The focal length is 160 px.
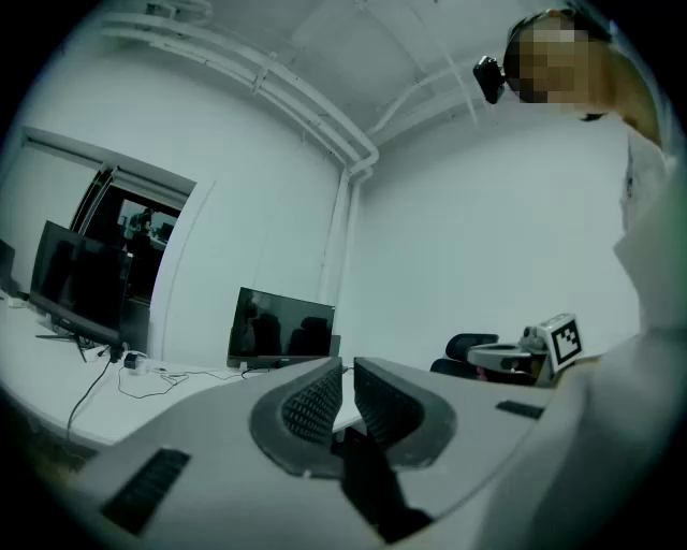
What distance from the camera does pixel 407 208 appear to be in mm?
1391

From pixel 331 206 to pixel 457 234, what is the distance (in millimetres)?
1151

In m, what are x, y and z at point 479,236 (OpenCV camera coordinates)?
(0.938, -0.265, 0.929)

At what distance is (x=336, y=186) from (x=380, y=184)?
522mm

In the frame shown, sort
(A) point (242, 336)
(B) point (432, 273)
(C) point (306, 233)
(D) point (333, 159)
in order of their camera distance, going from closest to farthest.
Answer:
(A) point (242, 336) → (B) point (432, 273) → (C) point (306, 233) → (D) point (333, 159)

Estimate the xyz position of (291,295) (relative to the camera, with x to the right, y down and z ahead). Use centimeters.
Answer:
(-39.6, 15.7, 115.2)

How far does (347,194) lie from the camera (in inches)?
67.60

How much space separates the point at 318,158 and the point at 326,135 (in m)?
0.259

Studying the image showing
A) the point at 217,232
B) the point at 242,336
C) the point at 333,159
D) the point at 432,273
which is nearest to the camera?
the point at 242,336

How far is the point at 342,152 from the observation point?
1565 millimetres

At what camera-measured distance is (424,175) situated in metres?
1.358

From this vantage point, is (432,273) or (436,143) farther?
(436,143)

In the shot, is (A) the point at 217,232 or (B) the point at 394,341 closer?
(A) the point at 217,232

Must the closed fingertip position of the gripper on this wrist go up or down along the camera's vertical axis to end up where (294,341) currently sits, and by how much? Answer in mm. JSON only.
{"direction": "down", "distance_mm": 339}

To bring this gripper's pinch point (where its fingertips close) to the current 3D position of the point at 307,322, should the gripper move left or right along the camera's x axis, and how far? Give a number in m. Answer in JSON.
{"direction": "left", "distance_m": 0.242}

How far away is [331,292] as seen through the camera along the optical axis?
54.51 inches

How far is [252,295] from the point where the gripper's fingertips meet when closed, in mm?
824

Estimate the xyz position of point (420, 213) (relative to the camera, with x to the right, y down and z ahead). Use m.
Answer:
(0.655, -0.538, 1.291)

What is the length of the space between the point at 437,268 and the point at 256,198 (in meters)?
1.408

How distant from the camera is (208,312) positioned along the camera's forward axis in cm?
75.5

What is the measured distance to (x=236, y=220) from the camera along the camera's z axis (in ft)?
3.014

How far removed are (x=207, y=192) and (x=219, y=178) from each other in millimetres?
137

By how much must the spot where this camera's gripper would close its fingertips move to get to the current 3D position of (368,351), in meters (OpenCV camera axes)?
(0.185, 0.581, 1.136)

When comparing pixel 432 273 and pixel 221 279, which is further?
pixel 432 273

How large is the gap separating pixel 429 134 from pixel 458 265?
5.504 feet

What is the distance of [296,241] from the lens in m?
1.232

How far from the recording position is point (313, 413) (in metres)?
0.064
